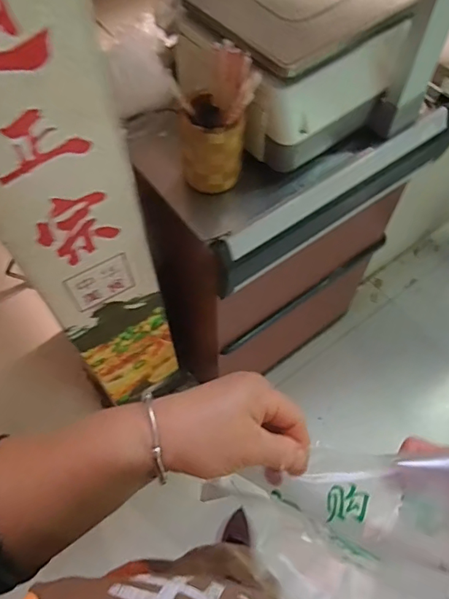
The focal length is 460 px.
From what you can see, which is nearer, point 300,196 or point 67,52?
point 67,52

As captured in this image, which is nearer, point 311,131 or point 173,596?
point 173,596

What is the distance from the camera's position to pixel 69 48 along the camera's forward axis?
499mm

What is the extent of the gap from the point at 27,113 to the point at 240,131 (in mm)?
296

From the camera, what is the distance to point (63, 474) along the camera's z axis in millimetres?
310

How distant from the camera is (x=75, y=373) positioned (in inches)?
58.81

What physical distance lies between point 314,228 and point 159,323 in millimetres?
423

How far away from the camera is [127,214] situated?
732 mm

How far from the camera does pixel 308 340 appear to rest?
1.441 m

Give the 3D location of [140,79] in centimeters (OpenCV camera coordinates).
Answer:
(-16.6, -43.5, 91.9)

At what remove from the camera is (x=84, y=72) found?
1.748ft

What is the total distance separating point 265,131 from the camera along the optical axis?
2.315 ft

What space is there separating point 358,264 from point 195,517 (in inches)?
30.75

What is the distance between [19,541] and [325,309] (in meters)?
1.203

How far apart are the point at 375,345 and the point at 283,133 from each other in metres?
1.017

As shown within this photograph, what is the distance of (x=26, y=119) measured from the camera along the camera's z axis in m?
0.532

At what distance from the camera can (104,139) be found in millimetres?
609

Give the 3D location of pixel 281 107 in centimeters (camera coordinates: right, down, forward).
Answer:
(8.4, -28.3, 68.3)

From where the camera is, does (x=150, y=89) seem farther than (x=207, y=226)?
Yes

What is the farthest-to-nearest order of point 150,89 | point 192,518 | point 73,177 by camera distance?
point 192,518
point 150,89
point 73,177

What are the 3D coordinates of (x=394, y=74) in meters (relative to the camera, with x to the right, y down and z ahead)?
(0.270, -0.358, 0.740)

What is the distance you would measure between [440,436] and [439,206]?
0.725 meters

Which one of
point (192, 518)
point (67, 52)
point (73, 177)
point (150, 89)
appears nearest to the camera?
point (67, 52)
